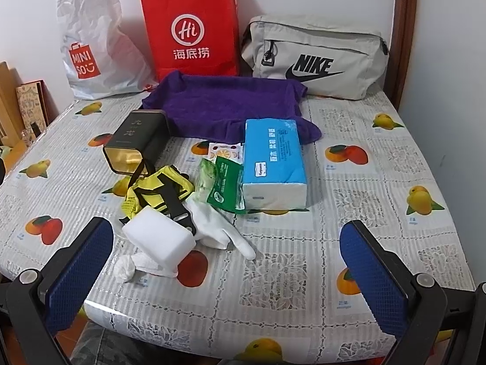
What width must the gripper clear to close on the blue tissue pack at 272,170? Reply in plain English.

Approximately 8.5 cm.

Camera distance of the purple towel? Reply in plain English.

About 60.8 cm.

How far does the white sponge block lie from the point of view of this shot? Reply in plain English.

29.0 cm from the camera.

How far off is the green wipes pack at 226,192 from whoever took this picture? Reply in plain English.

The green wipes pack at 226,192 sits about 37.7 cm away.

